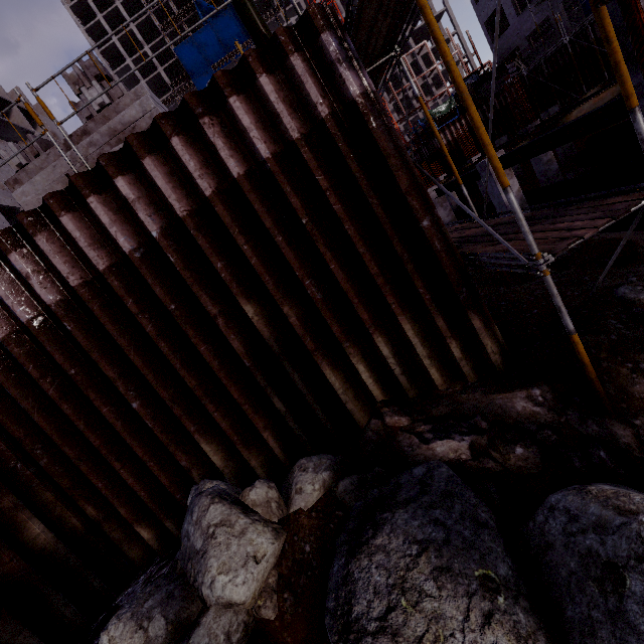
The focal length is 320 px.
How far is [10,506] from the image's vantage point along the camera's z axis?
4938mm

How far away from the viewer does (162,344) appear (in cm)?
517

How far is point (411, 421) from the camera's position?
5.09 m

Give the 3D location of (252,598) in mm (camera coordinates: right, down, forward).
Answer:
(-769, 3039, 3543)

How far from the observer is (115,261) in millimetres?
4977

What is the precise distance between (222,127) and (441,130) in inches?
1107

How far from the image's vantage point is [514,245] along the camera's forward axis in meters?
4.61

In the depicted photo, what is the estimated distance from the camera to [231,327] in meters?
5.19

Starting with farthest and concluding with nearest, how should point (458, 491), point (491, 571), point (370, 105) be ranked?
1. point (370, 105)
2. point (458, 491)
3. point (491, 571)

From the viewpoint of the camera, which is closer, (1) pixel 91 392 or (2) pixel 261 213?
(2) pixel 261 213

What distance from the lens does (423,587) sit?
272 centimetres

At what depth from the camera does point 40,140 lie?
756 cm

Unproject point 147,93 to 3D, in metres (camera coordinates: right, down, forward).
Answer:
(-3.91, -5.13, 7.22)

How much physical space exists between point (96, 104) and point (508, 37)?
3995 centimetres

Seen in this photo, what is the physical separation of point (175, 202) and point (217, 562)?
465cm

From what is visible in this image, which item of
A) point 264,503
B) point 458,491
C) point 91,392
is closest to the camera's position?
point 458,491

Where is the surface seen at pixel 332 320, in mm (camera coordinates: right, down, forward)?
(170, -24, 5176)

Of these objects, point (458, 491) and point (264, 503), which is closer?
point (458, 491)

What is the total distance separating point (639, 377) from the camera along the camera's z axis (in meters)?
4.47

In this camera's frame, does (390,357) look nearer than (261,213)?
No

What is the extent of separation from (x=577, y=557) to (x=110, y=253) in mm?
6500

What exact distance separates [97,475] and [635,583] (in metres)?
7.07

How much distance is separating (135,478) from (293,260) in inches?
187
